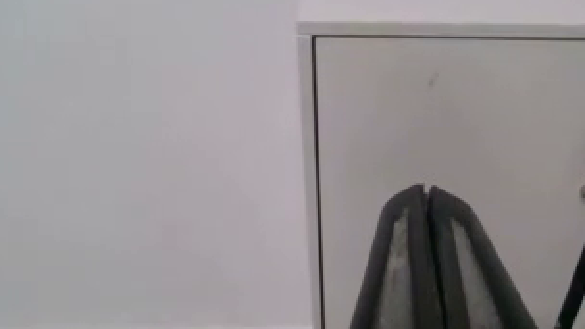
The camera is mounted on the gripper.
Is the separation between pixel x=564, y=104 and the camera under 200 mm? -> No
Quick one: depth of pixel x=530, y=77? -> 417 mm
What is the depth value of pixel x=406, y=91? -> 424 mm
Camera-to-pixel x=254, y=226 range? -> 868 mm
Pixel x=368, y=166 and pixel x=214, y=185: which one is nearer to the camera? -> Pixel x=368, y=166
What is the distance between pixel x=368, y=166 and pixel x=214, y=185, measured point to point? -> 398 mm
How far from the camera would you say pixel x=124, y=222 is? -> 879 mm
